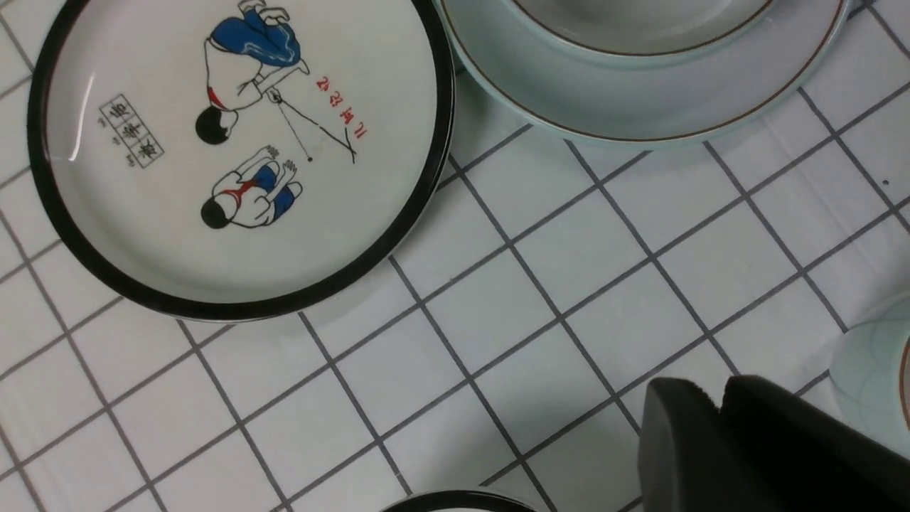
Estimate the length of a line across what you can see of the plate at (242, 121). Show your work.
Physical size ≈ 18.1 cm
Opposite edges: (31, 160), (444, 160)
Size in pixels = 444 − 31 = 413 px
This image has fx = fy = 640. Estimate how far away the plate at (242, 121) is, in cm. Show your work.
Distance = focal length × physical size / size in pixels = 640 × 18.1 / 413 = 28.0 cm
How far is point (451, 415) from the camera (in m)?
0.278
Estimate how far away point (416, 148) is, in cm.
27.8
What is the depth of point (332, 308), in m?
0.287
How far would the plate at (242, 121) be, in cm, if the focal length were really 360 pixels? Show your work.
Distance = focal length × physical size / size in pixels = 360 × 18.1 / 413 = 15.8 cm
